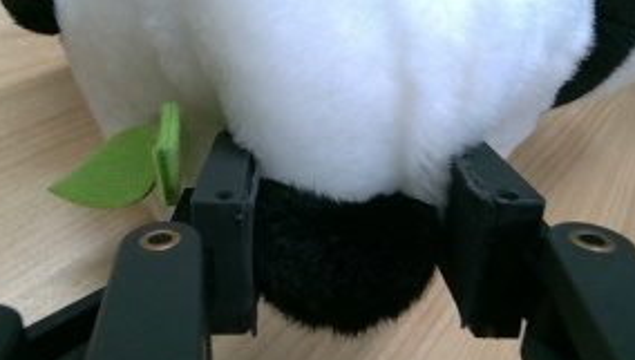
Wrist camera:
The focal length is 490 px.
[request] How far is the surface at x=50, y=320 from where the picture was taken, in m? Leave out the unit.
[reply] 0.066
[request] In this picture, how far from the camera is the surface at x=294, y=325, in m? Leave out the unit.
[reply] 0.150
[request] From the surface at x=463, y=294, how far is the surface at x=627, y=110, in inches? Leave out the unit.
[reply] 9.8
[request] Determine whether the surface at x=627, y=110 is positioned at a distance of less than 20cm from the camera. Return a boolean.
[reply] false
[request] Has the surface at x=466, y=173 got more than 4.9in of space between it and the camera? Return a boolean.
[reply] false
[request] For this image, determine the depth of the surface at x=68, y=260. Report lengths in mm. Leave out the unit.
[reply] 134
